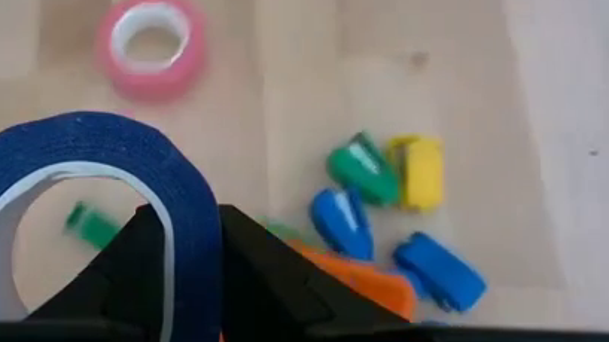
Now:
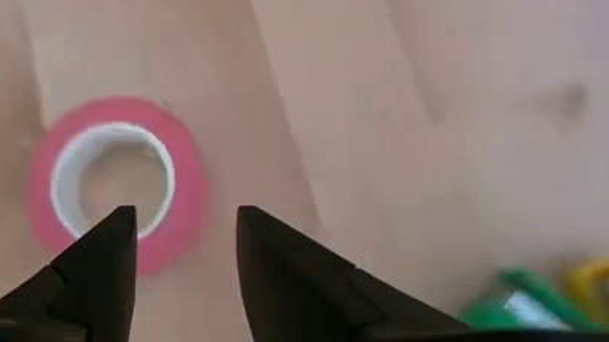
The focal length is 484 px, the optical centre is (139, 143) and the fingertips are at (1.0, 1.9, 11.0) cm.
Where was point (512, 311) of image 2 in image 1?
[354, 155]
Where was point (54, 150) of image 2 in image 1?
[116, 15]
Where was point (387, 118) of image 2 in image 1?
[316, 48]
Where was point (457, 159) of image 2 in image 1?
[348, 77]
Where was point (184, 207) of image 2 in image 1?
[189, 60]
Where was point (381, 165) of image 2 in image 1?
[306, 72]
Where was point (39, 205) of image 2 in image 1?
[101, 45]
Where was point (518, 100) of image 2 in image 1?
[390, 54]
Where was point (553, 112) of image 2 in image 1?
[406, 64]
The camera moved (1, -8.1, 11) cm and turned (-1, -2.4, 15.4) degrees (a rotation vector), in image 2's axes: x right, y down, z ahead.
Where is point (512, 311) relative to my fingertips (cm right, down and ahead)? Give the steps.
In image 1: (354, 155)
Lens distortion: small
Corrected for the turn = (354, 155) rotated by (1, 2.4, -15.4) degrees = (373, 85)
Shift in y = 85 − 311 = -226 px
Pixels from centre = 85 − 143 = -58 px
Depth = (focal length × move down − pixels from centre × move ahead) / shift = (484 × (-8.1) − (-58) × 11) / (-226) = (-3920.4 − (-638)) / (-226) = -3282.4 / (-226) = 14.5 cm
Right of the camera ≈ 11.4 cm
Down from the camera ≈ 5.1 cm
Offset = (right, down, depth) − fingertips = (11.4, 5.1, 14.5) − (1.0, 1.9, 11.0) = (10.4, 3.2, 3.5) cm
Between the fingers? no
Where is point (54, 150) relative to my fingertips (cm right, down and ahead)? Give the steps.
In image 1: (116, 15)
Lens distortion: small
Corrected for the turn = (116, 15) rotated by (1, 2.4, -15.4) degrees = (102, 14)
Shift in y = 14 − 150 = -136 px
Pixels from centre = 14 − 143 = -129 px
Depth = (focal length × move down − pixels from centre × move ahead) / shift = (484 × (-8.1) − (-129) × 11) / (-136) = (-3920.4 − (-1419)) / (-136) = -2501.4 / (-136) = 18.4 cm
Right of the camera = (x − centre x) × depth / focal length = (54 − 139) × 18.4 / 484 = -3.2 cm
Down from the camera = (y − centre y) × depth / focal length = (150 − 143) × 18.4 / 484 = 0.3 cm
Offset = (right, down, depth) − fingertips = (-3.2, 0.3, 18.4) − (1.0, 1.9, 11.0) = (-4.2, -1.6, 7.4) cm
Between the fingers? no
